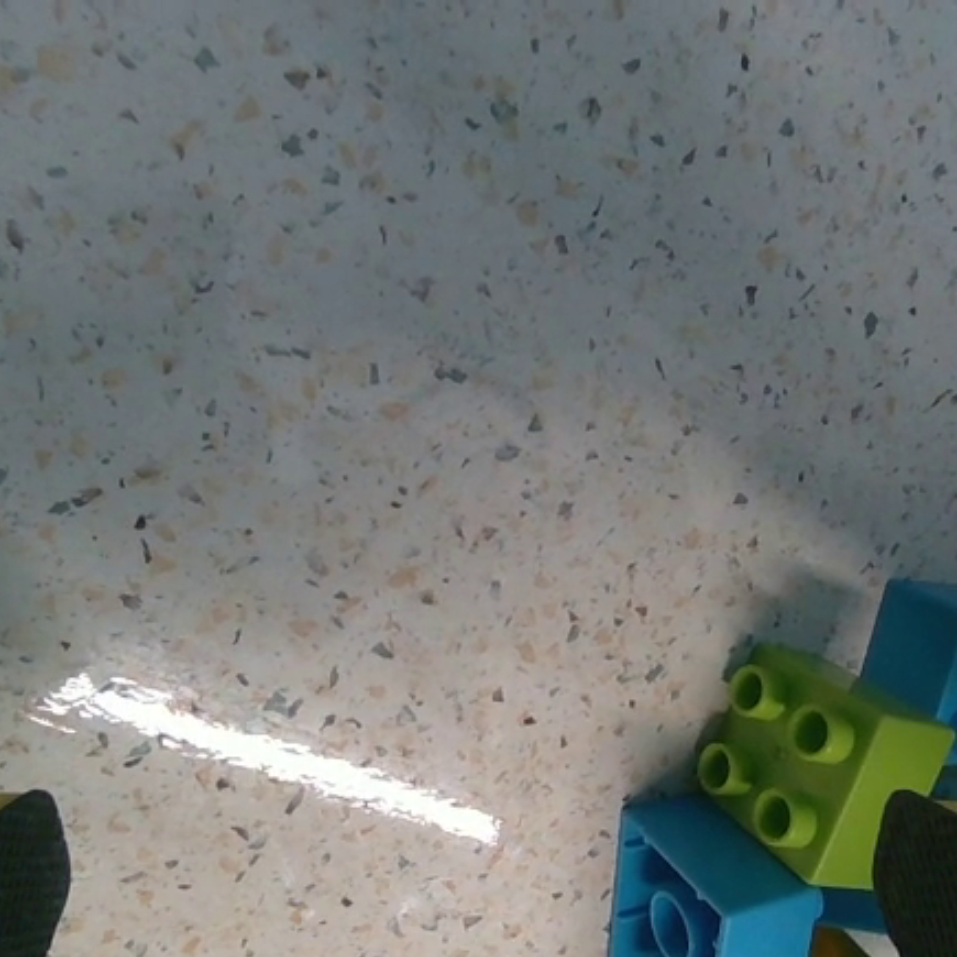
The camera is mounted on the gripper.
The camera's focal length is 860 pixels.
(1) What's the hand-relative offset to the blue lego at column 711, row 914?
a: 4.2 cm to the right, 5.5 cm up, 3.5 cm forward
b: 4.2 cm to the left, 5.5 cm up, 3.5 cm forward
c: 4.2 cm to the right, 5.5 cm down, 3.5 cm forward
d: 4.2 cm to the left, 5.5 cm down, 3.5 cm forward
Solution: c
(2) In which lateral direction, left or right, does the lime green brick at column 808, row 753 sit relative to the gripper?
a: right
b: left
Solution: a
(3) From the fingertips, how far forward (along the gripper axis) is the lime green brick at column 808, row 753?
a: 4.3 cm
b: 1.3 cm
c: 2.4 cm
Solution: a
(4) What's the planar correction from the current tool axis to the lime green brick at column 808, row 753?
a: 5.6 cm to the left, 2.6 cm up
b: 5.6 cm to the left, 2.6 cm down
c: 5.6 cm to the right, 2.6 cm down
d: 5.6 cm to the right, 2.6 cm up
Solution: c
